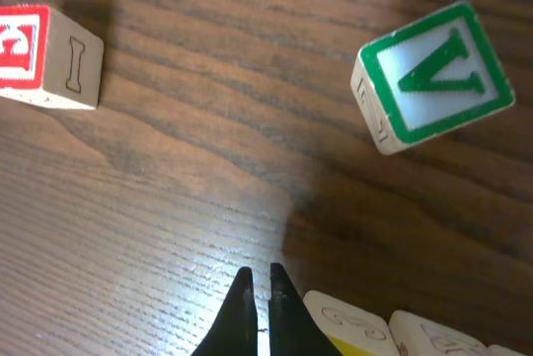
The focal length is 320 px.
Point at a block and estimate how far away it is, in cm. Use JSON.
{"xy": [429, 83], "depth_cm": 8.3}
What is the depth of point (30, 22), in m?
0.111
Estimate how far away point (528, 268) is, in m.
0.102
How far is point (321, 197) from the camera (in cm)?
11.7
